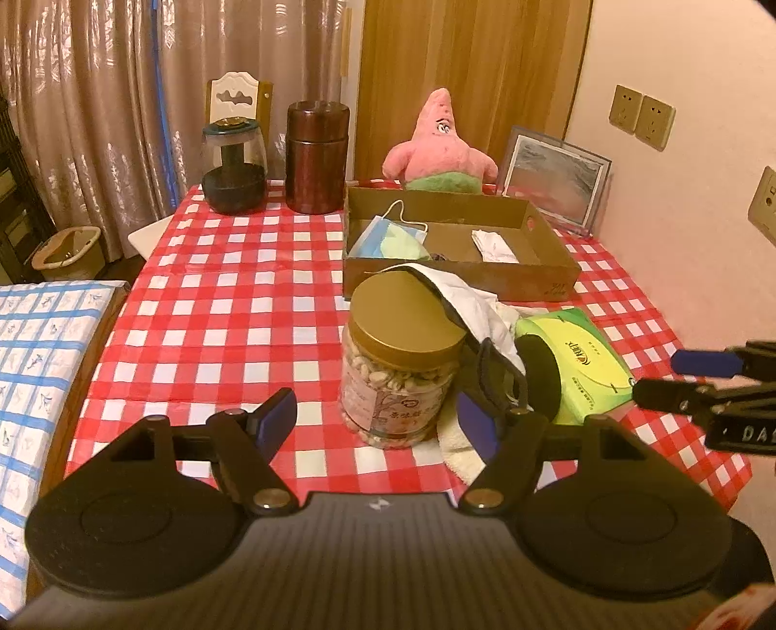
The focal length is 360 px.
**Suppose a leash fixed at the camera lets a toy go as far as the face mask at most. Could the toy get to the jar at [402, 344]? Format: JSON**
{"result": "yes"}

**Is the claim 'the face mask is nearer the camera than the jar' true? Format: JSON**
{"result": "no"}

